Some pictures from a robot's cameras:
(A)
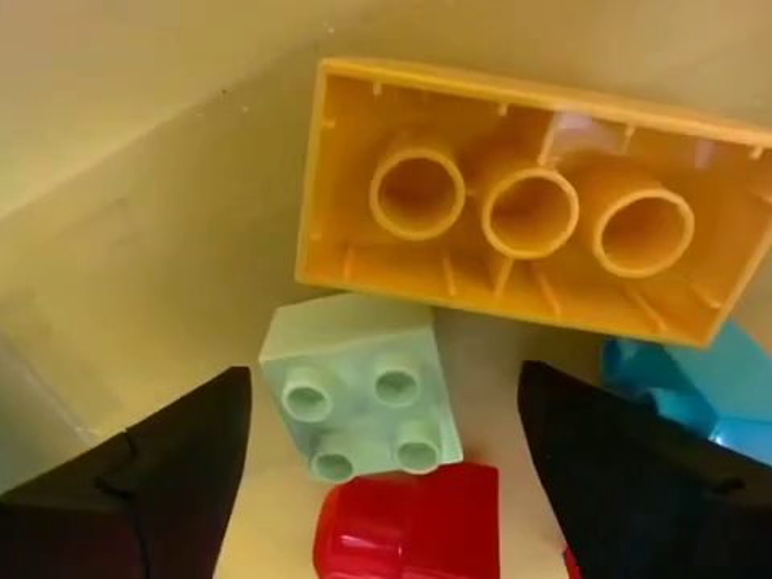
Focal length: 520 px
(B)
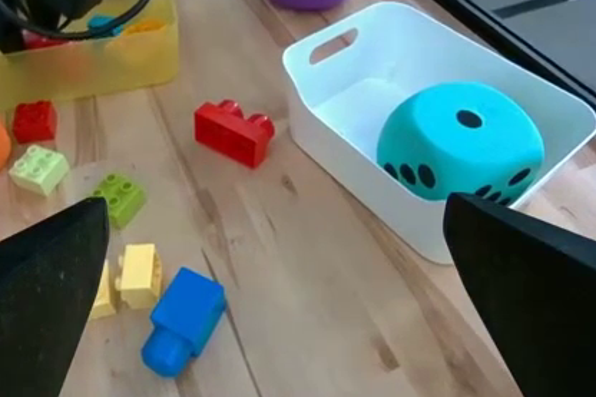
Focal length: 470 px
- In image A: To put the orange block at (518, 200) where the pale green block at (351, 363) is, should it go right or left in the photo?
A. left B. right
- A.
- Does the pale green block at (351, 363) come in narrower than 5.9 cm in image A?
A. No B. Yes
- B.
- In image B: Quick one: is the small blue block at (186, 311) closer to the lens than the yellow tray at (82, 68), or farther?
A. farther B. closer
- B.
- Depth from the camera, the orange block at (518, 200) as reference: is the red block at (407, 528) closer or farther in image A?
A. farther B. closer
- A.
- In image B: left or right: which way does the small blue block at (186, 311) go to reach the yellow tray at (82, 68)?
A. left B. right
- A.
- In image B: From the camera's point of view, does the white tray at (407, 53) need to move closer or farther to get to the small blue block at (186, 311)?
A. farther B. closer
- B.
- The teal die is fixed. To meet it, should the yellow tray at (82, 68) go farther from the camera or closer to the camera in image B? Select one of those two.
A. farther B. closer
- B.
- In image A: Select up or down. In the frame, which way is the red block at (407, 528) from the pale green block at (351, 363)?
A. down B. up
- A.
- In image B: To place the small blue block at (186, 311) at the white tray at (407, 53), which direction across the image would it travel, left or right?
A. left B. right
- B.
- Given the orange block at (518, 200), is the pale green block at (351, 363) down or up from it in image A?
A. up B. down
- B.
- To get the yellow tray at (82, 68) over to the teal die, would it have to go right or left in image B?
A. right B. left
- A.
